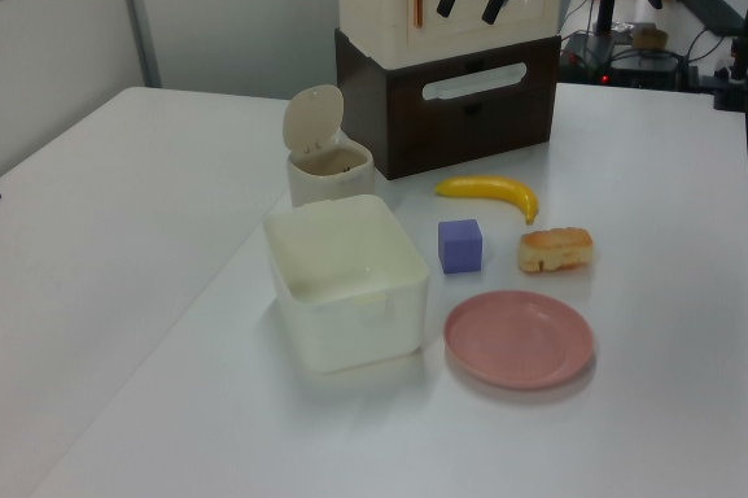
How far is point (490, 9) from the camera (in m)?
1.160
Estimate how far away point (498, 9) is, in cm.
115.0
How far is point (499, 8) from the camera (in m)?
1.149
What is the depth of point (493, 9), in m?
1.156
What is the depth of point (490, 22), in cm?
116.3
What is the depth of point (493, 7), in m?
1.156
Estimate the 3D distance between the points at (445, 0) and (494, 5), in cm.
10.0
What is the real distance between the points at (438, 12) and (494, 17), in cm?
9.5
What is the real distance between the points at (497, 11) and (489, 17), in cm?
1.7
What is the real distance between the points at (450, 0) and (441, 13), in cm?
2.3
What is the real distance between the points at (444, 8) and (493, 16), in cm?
9.8
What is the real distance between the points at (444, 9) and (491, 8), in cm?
9.8
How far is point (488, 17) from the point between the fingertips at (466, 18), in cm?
4.3
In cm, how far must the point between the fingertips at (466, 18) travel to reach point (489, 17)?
4.4
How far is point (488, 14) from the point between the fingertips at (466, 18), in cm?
4.4
